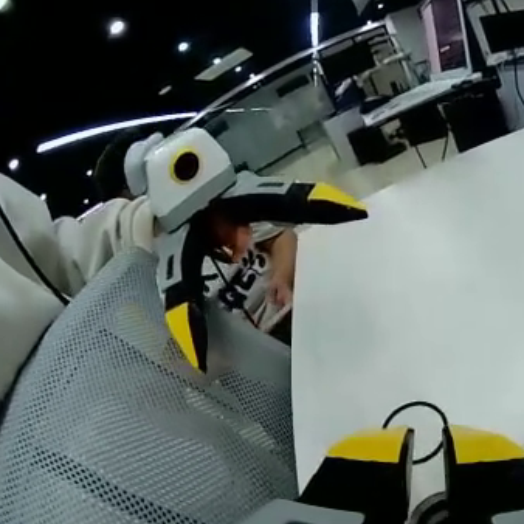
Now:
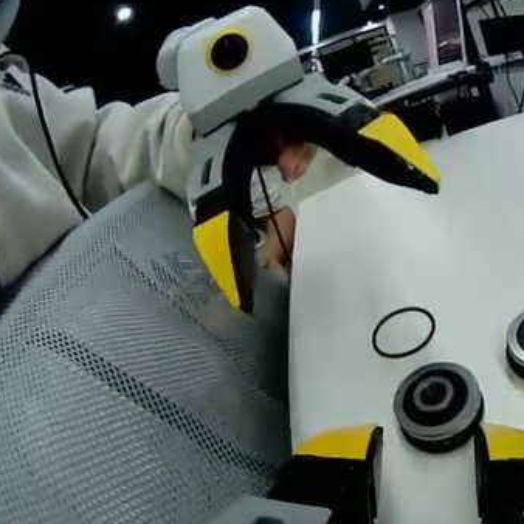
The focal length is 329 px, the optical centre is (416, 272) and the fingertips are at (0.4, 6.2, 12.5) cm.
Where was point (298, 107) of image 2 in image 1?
[243, 197]
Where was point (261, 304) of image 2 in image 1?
[250, 365]
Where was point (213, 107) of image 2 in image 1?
[175, 211]
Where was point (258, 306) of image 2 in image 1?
[245, 368]
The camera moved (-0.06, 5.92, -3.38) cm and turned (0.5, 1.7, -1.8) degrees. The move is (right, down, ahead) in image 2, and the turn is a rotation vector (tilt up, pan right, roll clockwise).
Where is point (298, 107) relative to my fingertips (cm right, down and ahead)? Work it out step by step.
Same point in image 1: (243, 197)
Lens distortion: too large to triangulate
Depth by eye ≈ 15.8 cm
Right of the camera ≈ -6.6 cm
Down from the camera ≈ -9.2 cm
Offset = (right, down, depth) - fingertips = (-6.6, -9.2, 15.8) - (0.4, 6.2, 12.5) = (-7.0, -15.4, 3.3) cm
Between the fingers? no
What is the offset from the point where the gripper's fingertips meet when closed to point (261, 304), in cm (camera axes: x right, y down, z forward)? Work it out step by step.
Same point in image 1: (250, 365)
Lens distortion: too large to triangulate
Depth by eye ≈ 27.9 cm
Right of the camera ≈ -14.4 cm
Down from the camera ≈ 3.0 cm
Offset = (right, down, depth) - fingertips = (-14.4, 3.0, 27.9) - (0.4, 6.2, 12.5) = (-14.8, -3.2, 15.4) cm
Between the fingers? no
